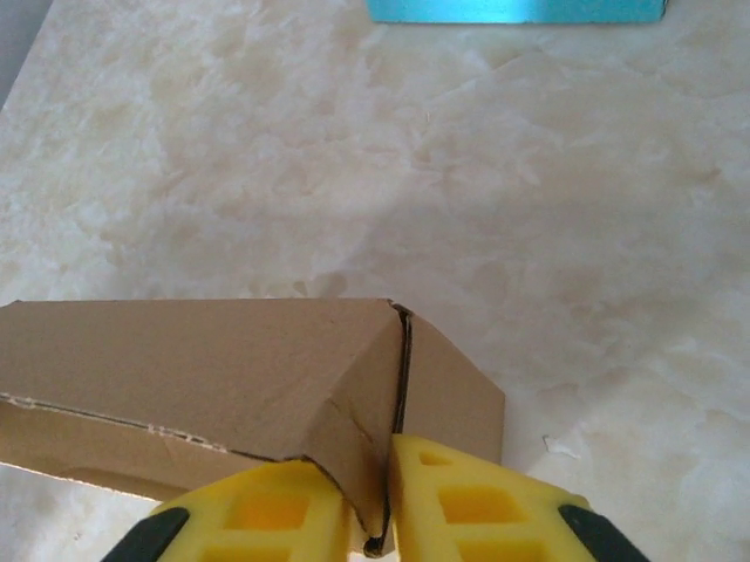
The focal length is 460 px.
[request] Where, right or left, would the brown cardboard box seen at x=155, y=398 be in a left-right mirrored copy of the picture?
[reply] right
[request] A person stands in front of the camera, facing it. Which of their hands, right or left, is farther from the brown cardboard box seen at x=155, y=398?
[reply] left
